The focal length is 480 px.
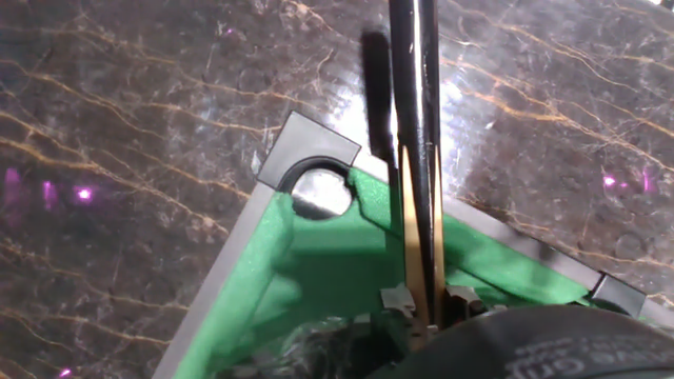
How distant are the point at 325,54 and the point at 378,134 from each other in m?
0.06

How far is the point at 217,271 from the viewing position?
0.23 meters

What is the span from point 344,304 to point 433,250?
0.09 metres

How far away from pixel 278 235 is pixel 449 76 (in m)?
0.15

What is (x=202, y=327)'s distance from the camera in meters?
0.23

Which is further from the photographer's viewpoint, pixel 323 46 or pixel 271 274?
pixel 323 46

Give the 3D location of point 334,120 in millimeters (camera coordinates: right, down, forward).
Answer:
(-6, -46, 302)

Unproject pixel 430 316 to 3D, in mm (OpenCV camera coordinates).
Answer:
(31, 44, 170)

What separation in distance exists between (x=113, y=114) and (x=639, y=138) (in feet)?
1.09

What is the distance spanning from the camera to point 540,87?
0.30 m

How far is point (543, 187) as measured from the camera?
0.30m

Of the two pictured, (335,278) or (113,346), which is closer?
(335,278)

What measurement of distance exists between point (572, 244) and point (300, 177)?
175mm

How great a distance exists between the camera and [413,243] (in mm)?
173

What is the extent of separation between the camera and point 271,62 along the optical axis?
0.30 metres

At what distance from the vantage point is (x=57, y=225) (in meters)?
0.31

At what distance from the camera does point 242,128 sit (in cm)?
30.3

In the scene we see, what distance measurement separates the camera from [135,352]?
0.30m

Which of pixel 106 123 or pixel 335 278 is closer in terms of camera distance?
pixel 335 278

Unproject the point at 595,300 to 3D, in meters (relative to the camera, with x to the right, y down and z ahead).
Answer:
(0.121, 0.052, 0.230)

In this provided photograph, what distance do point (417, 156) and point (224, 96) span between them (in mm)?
174
